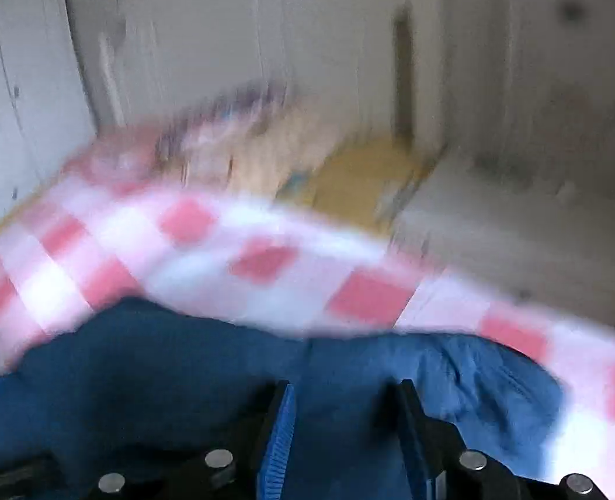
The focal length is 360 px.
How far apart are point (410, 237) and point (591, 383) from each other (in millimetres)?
490

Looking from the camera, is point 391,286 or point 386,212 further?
point 386,212

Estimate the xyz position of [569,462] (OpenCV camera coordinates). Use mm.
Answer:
(155, 121, 143)

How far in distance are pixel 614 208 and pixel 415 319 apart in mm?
704

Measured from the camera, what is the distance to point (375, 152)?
2.850 feet

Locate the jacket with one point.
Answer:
(166, 374)

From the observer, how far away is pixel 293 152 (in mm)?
801

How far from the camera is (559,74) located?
2.060 feet

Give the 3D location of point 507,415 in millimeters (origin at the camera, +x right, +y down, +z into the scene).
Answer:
(76, 62, 112)

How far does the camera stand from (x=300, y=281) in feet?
1.01

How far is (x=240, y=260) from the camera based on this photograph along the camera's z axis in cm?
34.3

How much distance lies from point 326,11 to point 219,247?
82.5 cm

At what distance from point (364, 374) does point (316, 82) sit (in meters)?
1.01

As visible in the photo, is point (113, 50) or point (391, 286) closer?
point (391, 286)

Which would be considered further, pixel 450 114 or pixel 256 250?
pixel 450 114

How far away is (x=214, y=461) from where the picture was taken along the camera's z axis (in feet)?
0.23

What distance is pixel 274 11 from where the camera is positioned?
0.91 meters

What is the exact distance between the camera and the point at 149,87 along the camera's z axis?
1.38 m
